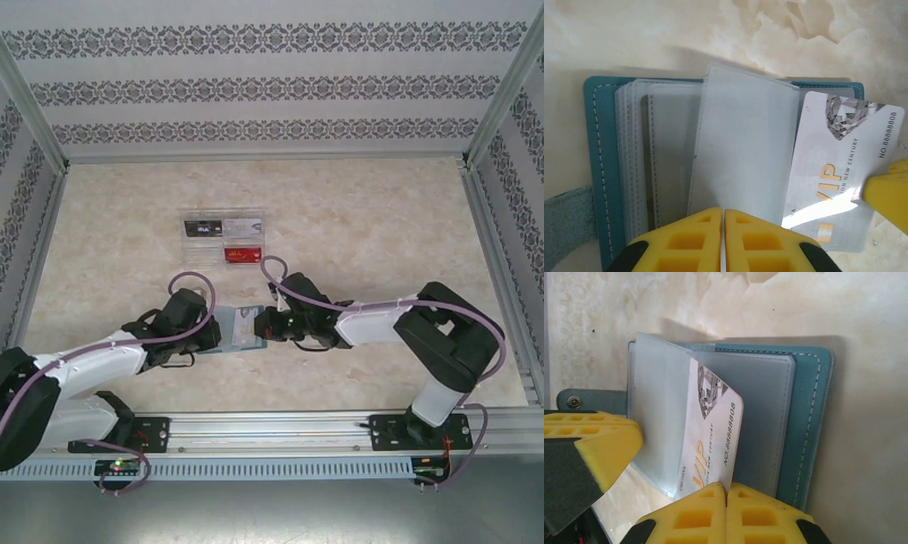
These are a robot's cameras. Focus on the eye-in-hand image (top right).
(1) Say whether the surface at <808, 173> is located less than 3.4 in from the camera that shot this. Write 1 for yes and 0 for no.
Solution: 0
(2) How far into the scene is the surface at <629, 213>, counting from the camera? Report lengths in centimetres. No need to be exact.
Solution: 9 cm
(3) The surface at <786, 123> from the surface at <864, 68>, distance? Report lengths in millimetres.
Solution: 95 mm
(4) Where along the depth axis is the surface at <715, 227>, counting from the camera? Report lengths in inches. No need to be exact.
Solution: 3 in
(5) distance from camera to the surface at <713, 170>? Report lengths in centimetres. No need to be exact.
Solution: 9 cm
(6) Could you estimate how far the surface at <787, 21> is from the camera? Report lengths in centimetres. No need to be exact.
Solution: 13 cm
